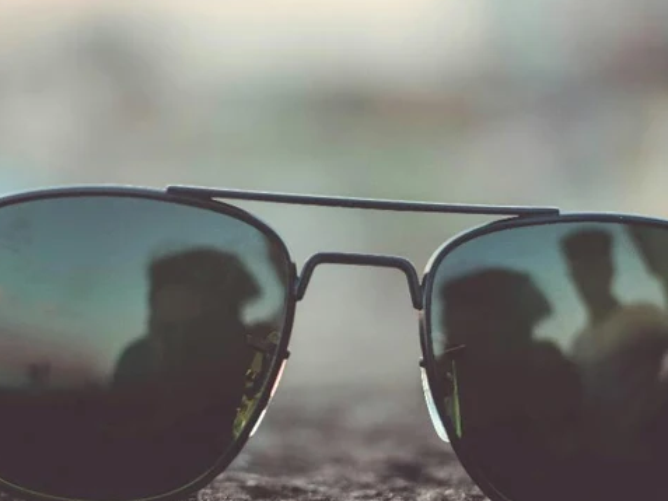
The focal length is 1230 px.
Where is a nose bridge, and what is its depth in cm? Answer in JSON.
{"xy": [364, 263], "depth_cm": 18.6}
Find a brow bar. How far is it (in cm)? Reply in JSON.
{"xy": [356, 203], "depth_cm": 18.6}
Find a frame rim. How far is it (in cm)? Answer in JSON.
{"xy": [102, 193], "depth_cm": 18.6}
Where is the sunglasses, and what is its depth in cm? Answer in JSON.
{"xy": [214, 305], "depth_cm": 18.2}
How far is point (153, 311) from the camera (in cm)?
18.0
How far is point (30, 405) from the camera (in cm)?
17.5
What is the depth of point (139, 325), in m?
0.178
